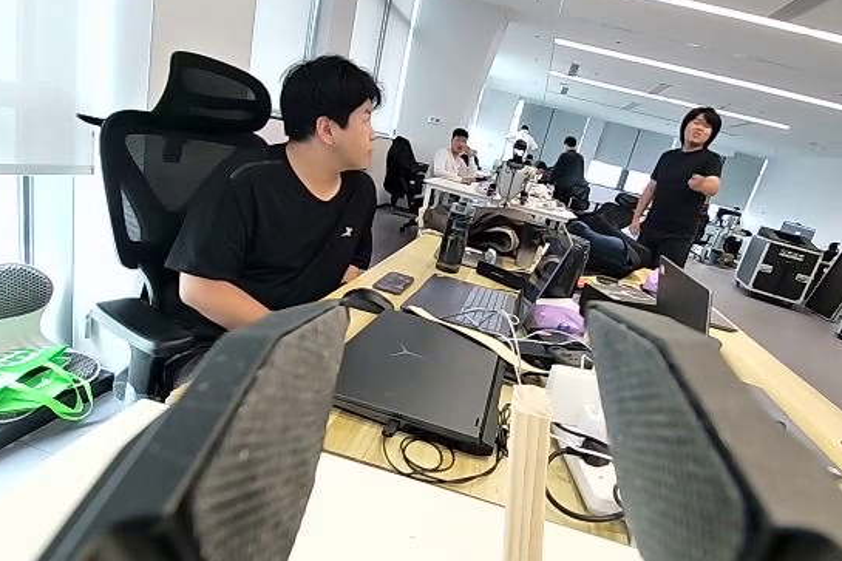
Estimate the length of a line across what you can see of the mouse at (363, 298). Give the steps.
Physical size ≈ 10.2 cm
Endpoints: (344, 294), (392, 306)
Apparent size = √((392 - 344)² + (306 - 294)²) = 49 px
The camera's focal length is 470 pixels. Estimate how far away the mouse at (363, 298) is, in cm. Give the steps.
Depth = focal length · physical size / apparent size = 470 · 10.2 / 49 = 97.8 cm
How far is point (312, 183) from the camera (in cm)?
108.8
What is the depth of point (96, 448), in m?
0.440
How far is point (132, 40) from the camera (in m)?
1.182
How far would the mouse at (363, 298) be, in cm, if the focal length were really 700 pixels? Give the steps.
Depth = focal length · physical size / apparent size = 700 · 10.2 / 49 = 145.7 cm
